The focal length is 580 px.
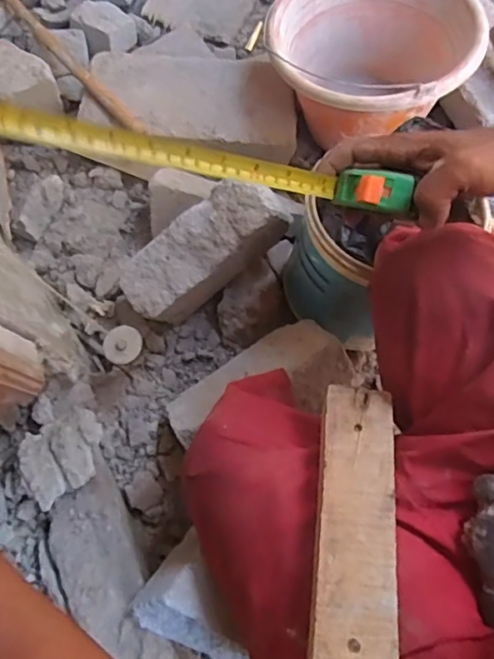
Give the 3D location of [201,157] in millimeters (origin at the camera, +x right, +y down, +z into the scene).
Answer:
(-30, -115, 379)

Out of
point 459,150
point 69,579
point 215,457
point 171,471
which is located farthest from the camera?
point 171,471

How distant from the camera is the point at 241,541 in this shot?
0.473 meters

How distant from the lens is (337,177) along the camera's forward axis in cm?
41.9

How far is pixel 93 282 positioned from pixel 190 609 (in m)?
0.393

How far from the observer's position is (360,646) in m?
0.379

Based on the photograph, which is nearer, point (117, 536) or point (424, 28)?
point (117, 536)

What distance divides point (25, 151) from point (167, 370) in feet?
1.225

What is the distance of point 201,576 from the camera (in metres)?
0.546

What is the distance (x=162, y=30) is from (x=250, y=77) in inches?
8.24

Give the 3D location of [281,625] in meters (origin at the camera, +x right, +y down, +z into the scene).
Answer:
(0.026, 0.213, 0.439)

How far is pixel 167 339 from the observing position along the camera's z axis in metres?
0.728

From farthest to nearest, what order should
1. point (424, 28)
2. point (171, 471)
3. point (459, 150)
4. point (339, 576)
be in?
1. point (424, 28)
2. point (171, 471)
3. point (339, 576)
4. point (459, 150)

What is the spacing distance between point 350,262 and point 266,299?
0.593ft

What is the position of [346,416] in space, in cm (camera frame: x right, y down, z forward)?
(8.0, 6.9, 47.4)

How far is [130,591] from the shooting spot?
1.960ft

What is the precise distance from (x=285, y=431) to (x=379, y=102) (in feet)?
1.231

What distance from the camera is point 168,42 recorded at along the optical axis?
32.28 inches

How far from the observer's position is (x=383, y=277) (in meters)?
0.461

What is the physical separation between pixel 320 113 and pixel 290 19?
125 millimetres

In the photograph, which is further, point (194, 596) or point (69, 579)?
point (69, 579)

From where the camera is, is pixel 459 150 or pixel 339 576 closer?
pixel 459 150

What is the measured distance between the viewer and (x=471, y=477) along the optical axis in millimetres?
447
